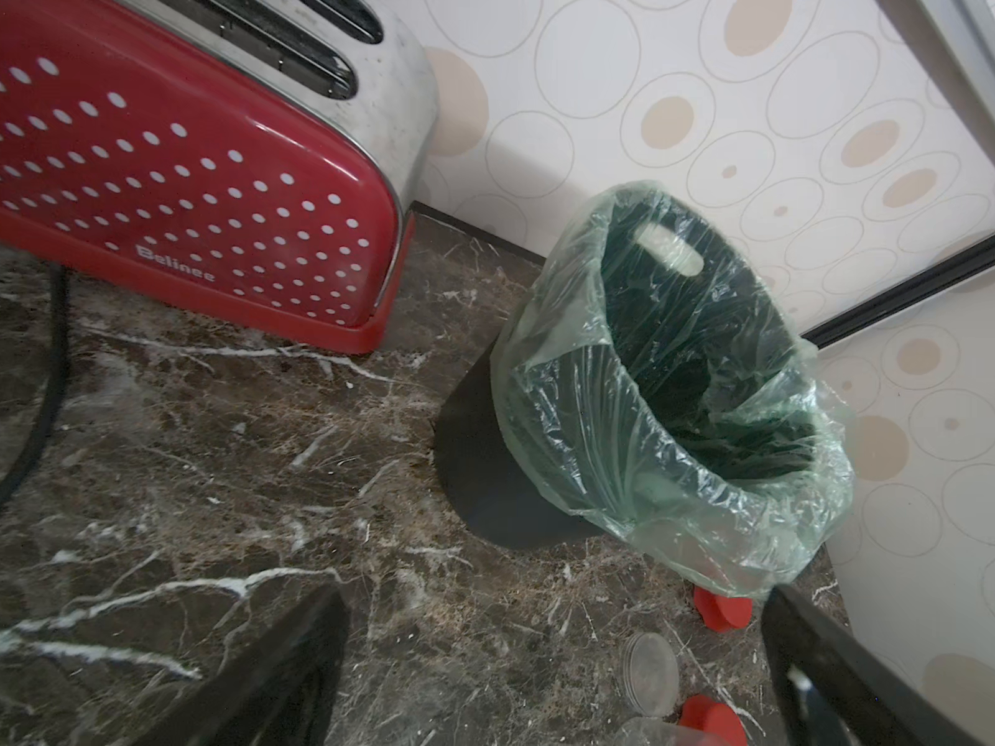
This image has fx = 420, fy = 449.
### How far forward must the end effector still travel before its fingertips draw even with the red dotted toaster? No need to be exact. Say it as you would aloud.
Eighteen centimetres

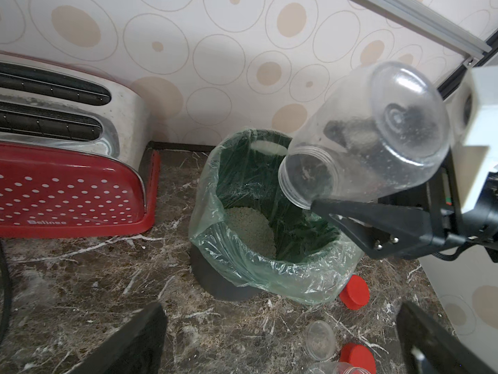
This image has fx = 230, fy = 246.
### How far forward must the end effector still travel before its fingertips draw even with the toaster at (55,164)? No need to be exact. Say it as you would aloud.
Nineteen centimetres

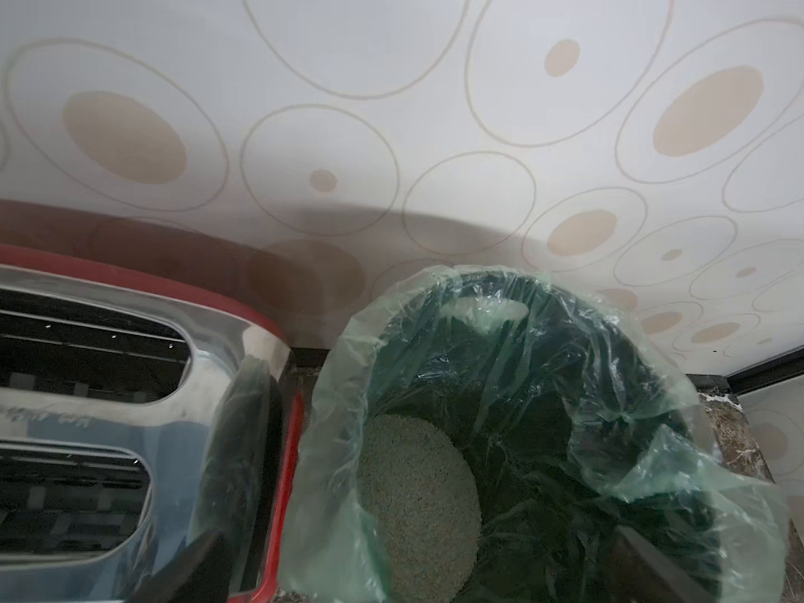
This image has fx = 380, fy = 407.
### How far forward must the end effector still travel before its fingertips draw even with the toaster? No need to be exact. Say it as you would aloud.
Seven centimetres

